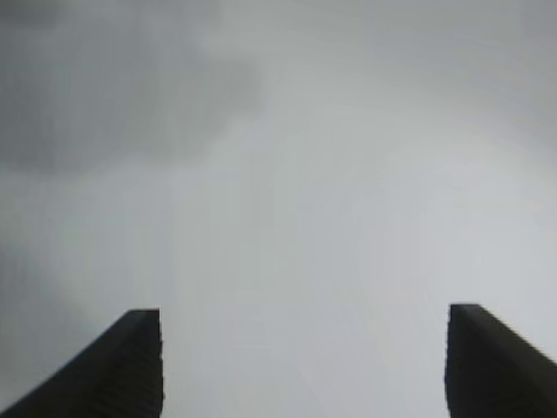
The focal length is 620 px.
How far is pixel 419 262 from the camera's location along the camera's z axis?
0.30 metres

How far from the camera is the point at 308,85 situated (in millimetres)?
278

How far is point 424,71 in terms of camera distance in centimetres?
27.9

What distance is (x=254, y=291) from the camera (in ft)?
0.97

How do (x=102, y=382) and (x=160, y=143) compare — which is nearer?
(x=102, y=382)

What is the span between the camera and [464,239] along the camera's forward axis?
29.6cm

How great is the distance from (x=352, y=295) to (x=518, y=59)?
134mm

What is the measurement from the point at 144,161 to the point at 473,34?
15.9 cm

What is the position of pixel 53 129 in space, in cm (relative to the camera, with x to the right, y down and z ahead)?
(-9.9, -3.5, 27.5)

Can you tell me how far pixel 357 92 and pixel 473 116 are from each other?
55 mm

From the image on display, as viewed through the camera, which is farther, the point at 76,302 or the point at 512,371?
the point at 76,302

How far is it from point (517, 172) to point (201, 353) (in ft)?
0.57

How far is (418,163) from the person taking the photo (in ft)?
0.94

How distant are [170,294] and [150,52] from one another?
0.11 metres

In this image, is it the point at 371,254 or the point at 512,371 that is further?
the point at 371,254

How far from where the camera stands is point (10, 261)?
0.29 m

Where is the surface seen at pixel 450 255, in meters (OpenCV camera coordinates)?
(0.083, 0.022, 0.298)

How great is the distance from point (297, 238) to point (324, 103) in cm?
6.4

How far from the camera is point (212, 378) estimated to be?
0.998ft

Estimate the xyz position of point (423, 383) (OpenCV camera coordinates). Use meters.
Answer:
(0.072, 0.087, 0.311)

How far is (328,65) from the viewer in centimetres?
27.6
